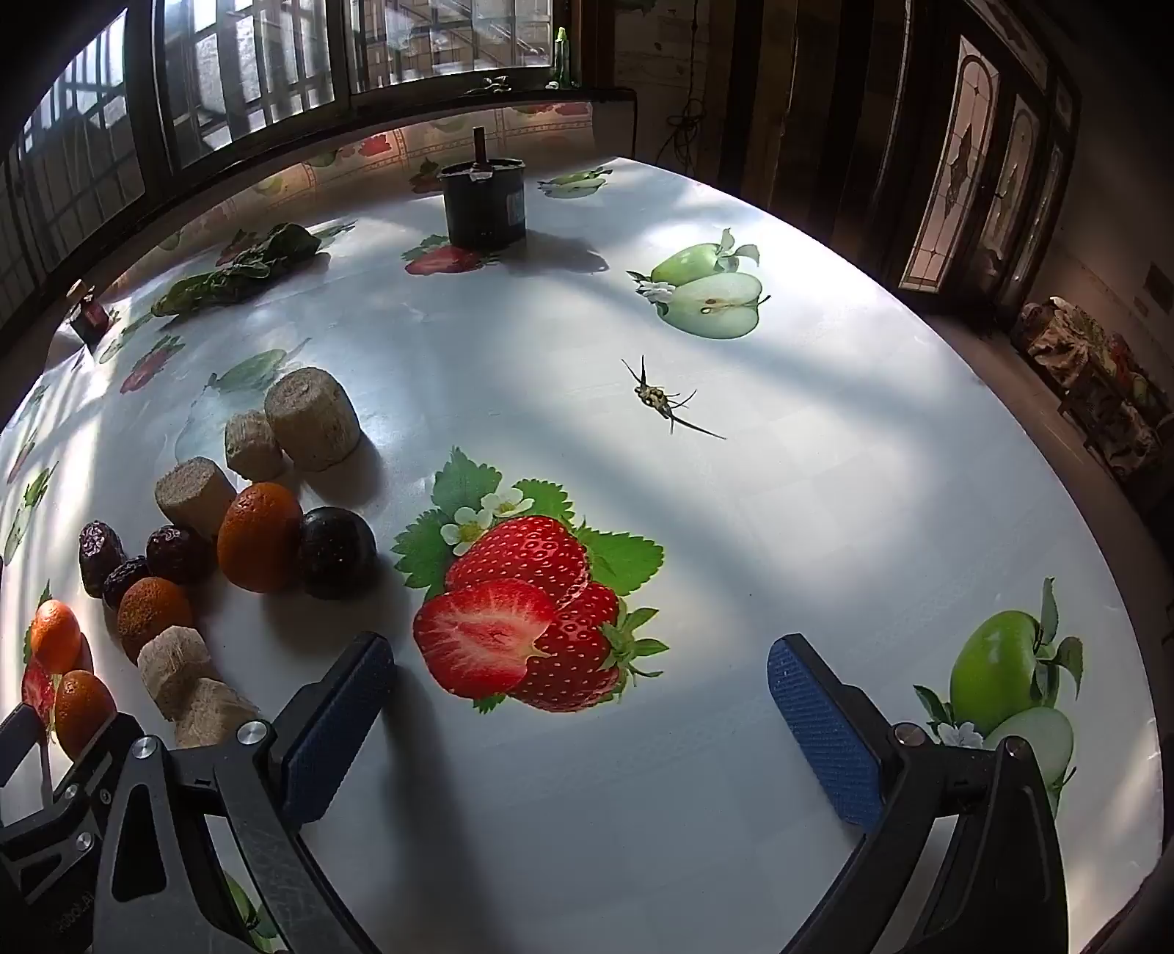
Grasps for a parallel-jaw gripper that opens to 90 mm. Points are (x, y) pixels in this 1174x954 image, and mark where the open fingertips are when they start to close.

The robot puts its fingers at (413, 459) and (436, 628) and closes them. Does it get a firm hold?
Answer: No

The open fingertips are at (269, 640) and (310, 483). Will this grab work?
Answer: Yes

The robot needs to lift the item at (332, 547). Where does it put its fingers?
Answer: [[290, 629], [324, 489]]

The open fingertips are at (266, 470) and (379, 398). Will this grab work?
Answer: Yes

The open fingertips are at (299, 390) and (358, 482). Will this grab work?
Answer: Yes

